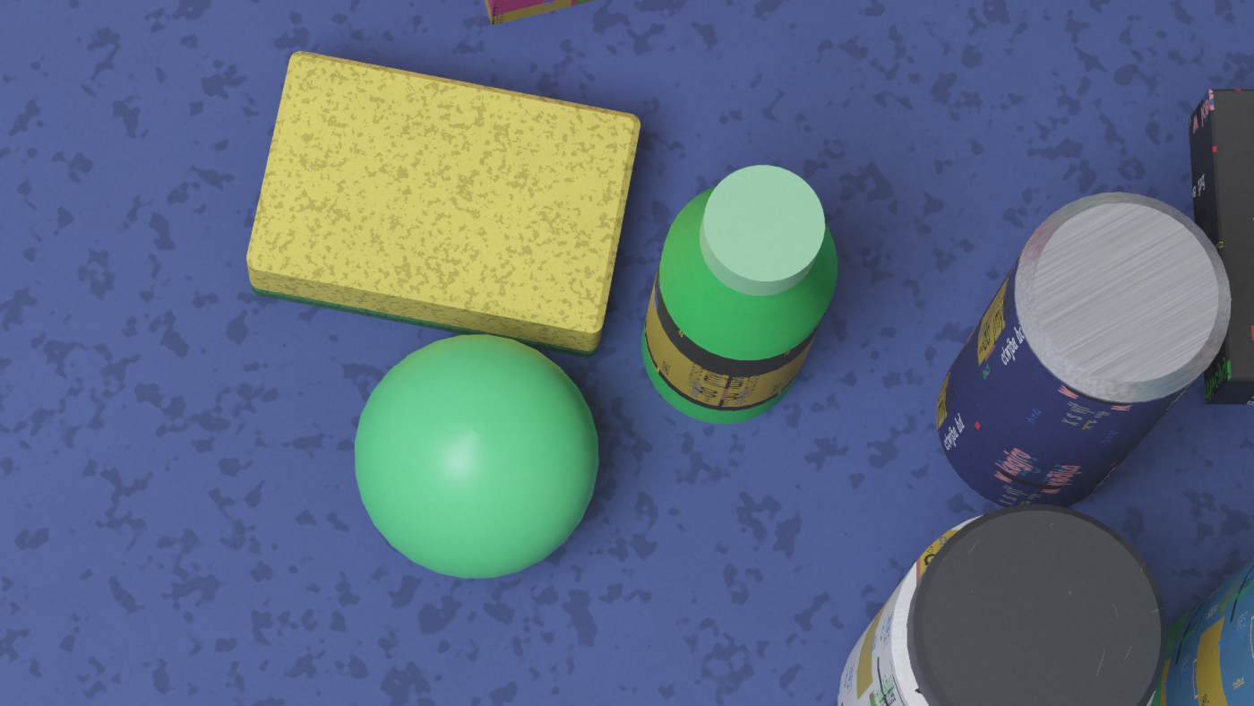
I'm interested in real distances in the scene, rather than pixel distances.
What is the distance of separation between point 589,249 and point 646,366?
4.1 cm

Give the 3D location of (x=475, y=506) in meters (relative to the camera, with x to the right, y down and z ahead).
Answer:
(-0.039, 0.040, 0.865)

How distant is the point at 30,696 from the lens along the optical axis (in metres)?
0.904

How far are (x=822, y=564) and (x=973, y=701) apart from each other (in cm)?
14.5

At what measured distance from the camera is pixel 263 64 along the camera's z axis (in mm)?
954

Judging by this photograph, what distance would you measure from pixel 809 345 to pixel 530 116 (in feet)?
0.339

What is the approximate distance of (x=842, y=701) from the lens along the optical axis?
90.1 cm

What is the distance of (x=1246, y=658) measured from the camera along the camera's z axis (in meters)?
0.793

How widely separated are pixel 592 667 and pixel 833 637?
0.067m

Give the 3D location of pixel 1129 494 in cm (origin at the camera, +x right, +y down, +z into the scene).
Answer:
(14.0, 3.9, 93.8)

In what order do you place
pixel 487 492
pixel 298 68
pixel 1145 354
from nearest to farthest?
1. pixel 1145 354
2. pixel 487 492
3. pixel 298 68

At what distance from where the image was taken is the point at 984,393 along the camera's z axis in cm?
86.8

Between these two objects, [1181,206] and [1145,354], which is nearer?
[1145,354]

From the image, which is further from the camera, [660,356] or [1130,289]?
[660,356]

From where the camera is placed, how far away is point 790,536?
92.9 cm

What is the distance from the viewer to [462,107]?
0.924m

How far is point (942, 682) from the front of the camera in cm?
78.7
